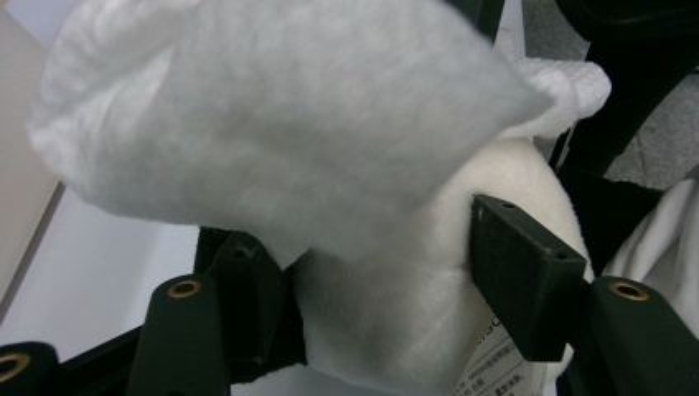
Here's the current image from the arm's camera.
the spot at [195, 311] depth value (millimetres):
61
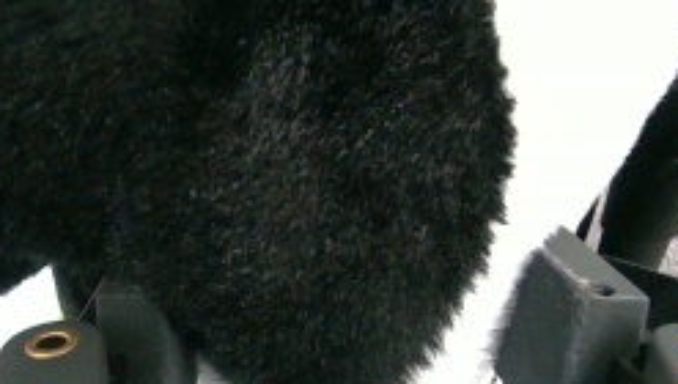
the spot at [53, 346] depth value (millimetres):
68
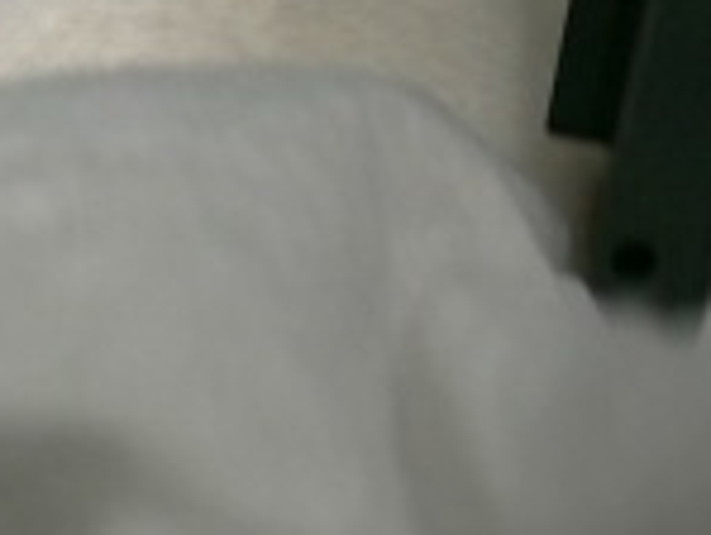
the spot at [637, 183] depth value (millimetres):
72
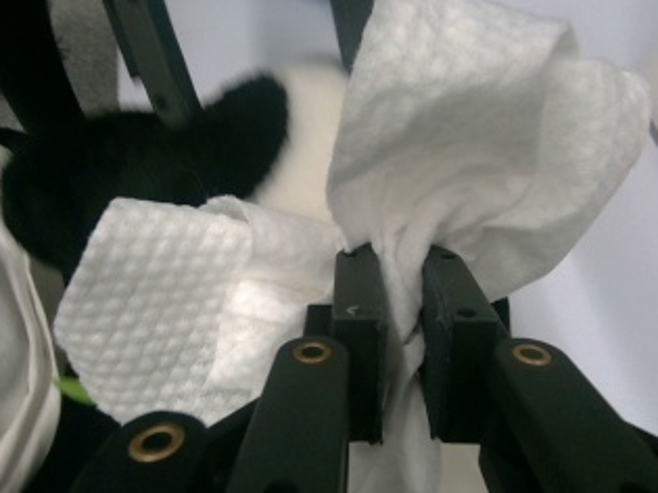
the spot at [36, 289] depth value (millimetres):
308
